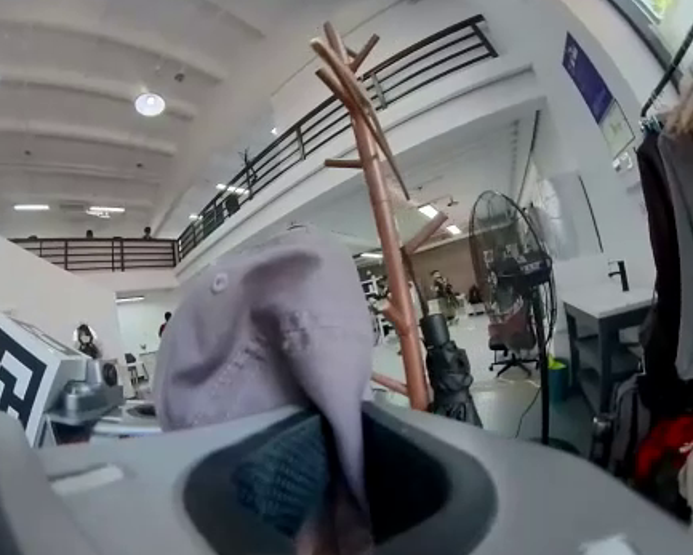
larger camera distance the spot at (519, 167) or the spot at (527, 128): spot at (519, 167)
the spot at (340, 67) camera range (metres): 0.36
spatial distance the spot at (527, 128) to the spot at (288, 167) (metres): 3.05
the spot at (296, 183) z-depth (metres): 2.91
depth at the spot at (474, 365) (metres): 3.20
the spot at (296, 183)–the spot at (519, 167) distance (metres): 3.32
